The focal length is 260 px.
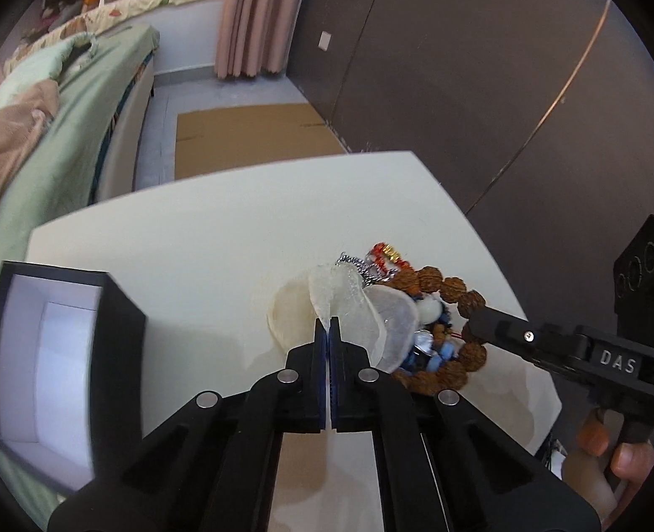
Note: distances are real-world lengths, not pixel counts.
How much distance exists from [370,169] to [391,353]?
195 millimetres

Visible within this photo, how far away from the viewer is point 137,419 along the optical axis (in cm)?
9.7

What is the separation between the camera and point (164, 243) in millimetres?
162

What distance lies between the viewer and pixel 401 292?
143 mm

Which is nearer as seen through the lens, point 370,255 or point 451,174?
point 370,255

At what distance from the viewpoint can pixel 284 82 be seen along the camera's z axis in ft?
4.210

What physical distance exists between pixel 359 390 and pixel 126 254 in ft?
0.593

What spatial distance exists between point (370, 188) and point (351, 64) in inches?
36.68

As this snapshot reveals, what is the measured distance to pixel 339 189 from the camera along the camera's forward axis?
0.750ft

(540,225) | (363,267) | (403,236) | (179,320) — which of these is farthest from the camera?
(540,225)

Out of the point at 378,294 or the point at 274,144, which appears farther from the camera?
the point at 274,144

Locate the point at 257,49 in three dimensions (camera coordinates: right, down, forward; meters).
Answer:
(-0.381, -1.191, 1.014)

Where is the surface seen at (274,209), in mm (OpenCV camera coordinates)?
(-42, -45, 201)

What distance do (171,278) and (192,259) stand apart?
0.070 feet

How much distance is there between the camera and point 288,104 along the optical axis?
1.134 metres

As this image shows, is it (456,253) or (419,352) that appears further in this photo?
(456,253)

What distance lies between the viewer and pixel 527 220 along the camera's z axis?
452 mm

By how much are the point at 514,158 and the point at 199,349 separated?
66.5 cm

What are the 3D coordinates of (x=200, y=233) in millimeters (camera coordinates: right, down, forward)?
(-93, -24, 174)

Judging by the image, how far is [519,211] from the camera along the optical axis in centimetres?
46.8

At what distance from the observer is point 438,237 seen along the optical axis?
0.230 meters

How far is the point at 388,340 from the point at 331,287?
1.67 inches

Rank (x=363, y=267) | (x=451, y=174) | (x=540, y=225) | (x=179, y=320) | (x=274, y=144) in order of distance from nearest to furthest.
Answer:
(x=179, y=320) → (x=363, y=267) → (x=540, y=225) → (x=451, y=174) → (x=274, y=144)
